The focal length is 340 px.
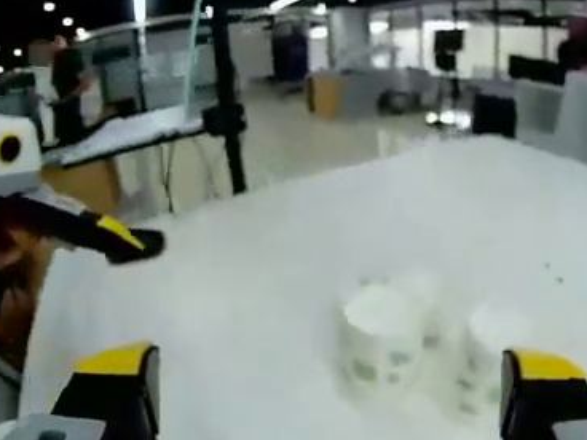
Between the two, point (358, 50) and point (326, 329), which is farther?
point (358, 50)

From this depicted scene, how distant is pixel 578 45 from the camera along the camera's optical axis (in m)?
1.542

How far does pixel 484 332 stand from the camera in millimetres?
176

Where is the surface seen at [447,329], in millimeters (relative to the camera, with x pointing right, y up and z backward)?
(143, -106, -285)

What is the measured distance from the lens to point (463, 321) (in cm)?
29.0

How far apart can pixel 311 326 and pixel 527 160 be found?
2.433ft

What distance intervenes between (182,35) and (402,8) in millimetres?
3605

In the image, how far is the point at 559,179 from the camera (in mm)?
581

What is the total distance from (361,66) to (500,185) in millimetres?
4701

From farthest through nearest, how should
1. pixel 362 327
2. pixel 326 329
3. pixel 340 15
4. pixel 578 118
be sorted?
1. pixel 340 15
2. pixel 578 118
3. pixel 326 329
4. pixel 362 327

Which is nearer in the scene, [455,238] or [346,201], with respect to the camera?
[455,238]

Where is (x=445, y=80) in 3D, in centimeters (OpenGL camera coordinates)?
(214.0, 198.6, -417.3)

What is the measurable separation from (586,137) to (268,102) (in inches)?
200.13

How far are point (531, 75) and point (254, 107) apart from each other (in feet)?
14.168

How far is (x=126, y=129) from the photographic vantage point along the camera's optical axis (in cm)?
62.8

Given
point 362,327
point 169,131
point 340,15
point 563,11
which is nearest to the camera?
point 362,327

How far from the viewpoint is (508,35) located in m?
3.743

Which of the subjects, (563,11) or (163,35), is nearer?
(563,11)

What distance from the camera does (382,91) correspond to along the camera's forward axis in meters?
4.583

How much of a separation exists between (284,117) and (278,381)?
521.6 centimetres

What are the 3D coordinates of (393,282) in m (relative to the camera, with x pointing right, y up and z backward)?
(0.081, -0.053, -0.267)

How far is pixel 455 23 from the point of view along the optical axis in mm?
4067

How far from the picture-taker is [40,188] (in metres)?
0.243
